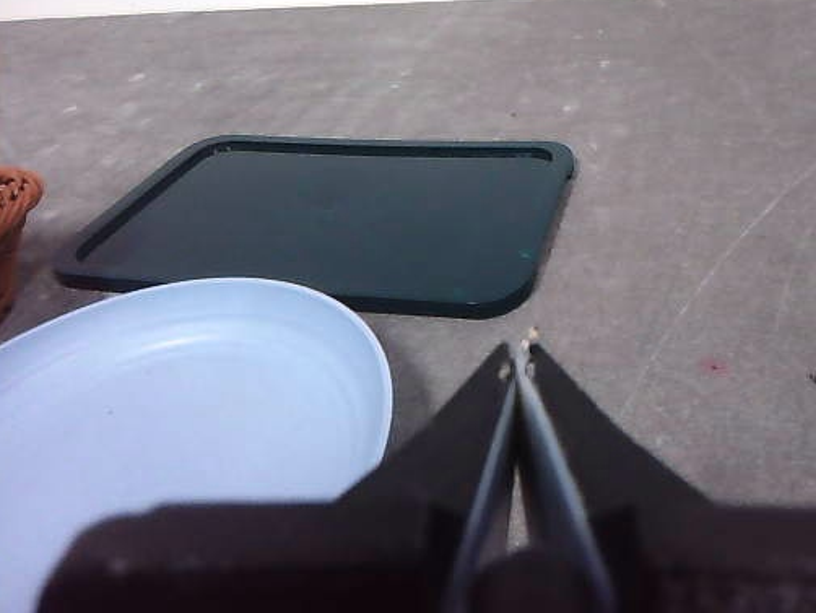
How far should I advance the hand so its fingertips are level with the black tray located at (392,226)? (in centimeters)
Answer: 26.2 centimeters
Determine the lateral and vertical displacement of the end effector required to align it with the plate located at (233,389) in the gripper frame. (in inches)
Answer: 4.8 inches to the left, 4.3 inches down
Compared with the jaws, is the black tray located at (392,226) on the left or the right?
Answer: left
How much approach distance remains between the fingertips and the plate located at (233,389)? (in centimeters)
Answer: 16.3 centimeters
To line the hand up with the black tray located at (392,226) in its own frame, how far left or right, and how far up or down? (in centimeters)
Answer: 6.8 centimeters to the left, 7.3 centimeters down
